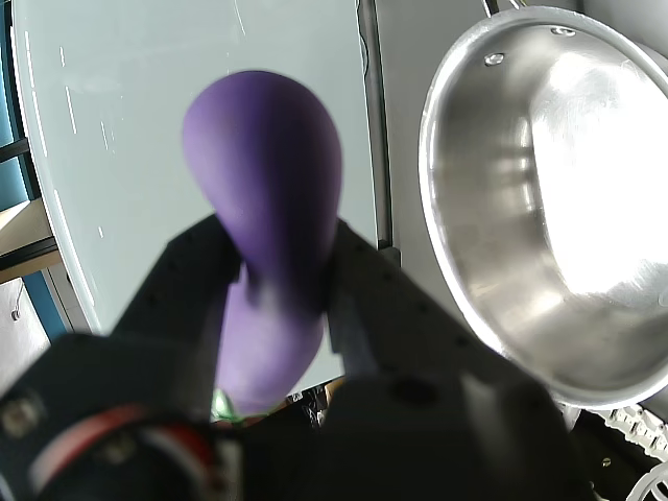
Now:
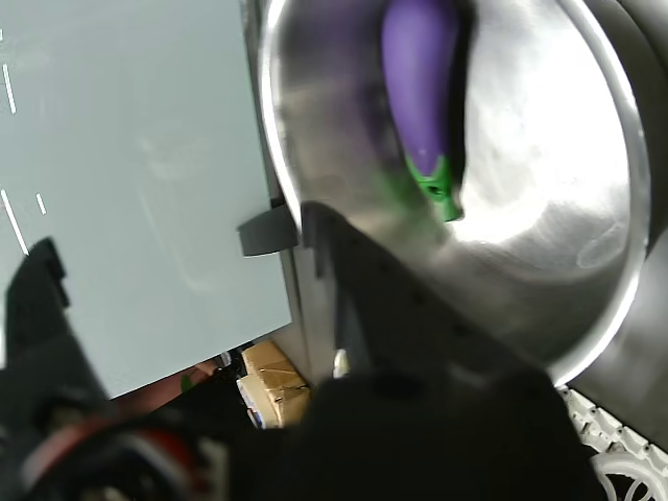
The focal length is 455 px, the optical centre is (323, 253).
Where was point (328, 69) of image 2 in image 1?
[471, 133]
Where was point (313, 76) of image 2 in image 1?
[460, 139]
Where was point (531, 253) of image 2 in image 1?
[623, 294]
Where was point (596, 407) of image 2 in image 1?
[663, 424]
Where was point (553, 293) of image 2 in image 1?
[641, 327]
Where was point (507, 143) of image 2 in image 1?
[610, 204]
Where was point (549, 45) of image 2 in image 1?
[646, 125]
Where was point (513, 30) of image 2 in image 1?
[618, 111]
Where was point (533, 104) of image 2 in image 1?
[632, 173]
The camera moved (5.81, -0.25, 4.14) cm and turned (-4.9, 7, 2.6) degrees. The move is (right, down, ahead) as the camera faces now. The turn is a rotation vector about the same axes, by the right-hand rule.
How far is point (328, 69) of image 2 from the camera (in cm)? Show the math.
Same point in image 1: (471, 133)
Lens distortion: too large to triangulate
Depth ~ 24.3 cm
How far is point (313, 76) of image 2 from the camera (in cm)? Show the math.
Same point in image 1: (460, 139)
Lens distortion: too large to triangulate
Depth ~ 24.2 cm
